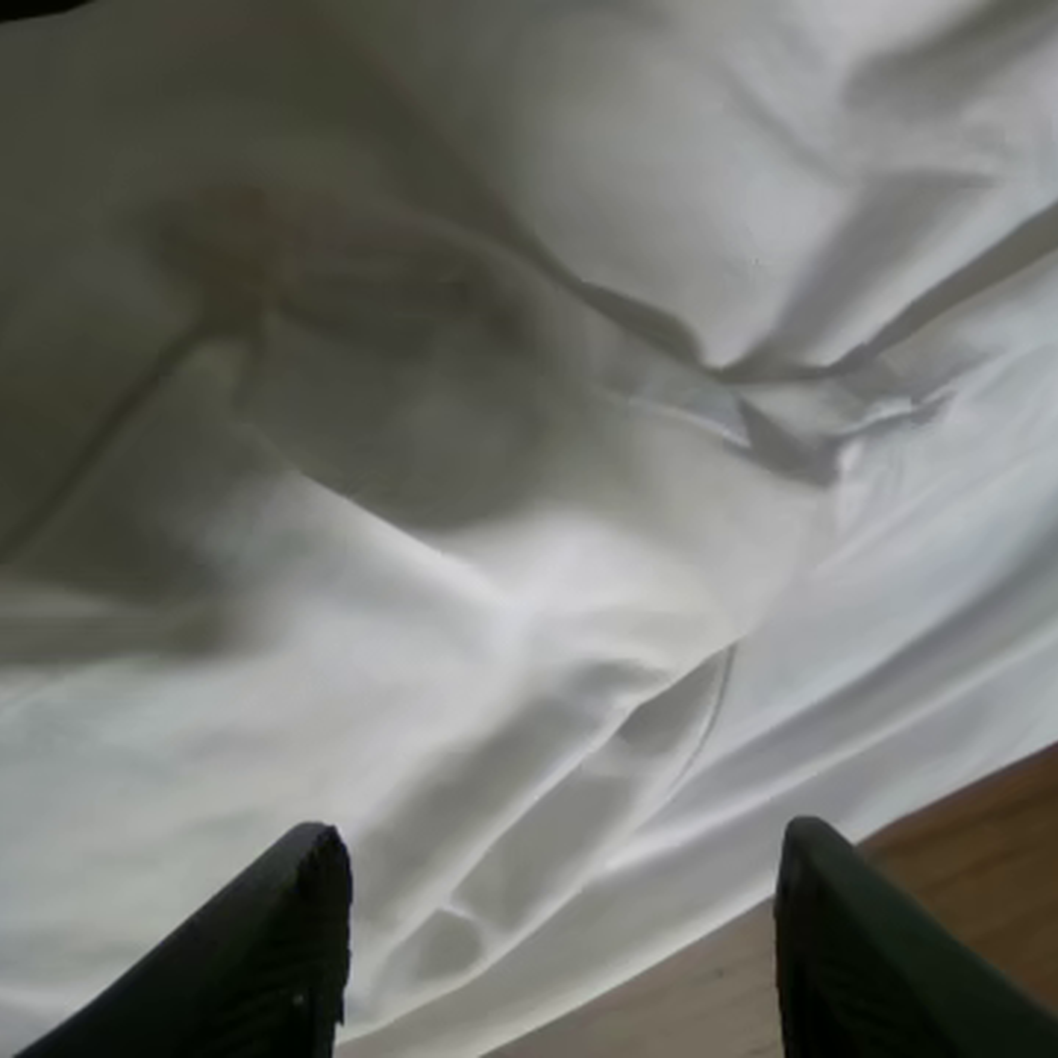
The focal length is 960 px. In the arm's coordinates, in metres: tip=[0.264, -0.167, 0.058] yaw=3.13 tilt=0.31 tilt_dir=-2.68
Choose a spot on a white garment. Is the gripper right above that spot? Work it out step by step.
White garment: pixel (524, 436)
Going straight down, the gripper lands at: (425, 614)
Gap right in the picture ≈ 0.017 m
Gap up in the picture ≈ 0.028 m
Picture right, in the arm's axes = (cos(yaw), sin(yaw)) = (cos(3.13), sin(3.13)) = (-1.000, 0.012)
Picture up, in the arm's axes = (-sin(yaw), cos(yaw)) = (-0.012, -1.000)
Move = gap right × picture right + gap up × picture up = 0.017 × (-1.000, 0.012) + 0.028 × (-0.012, -1.000) = (-0.017, -0.028) m
Target = tip + move = (0.264, -0.167) + (-0.017, -0.028) = (0.247, -0.195) m
Length of the move = √((-0.017)² + (-0.028)²) = 0.033 m
Lined up (within 0.02 m)? 0.033 ≥ 0.02, so no
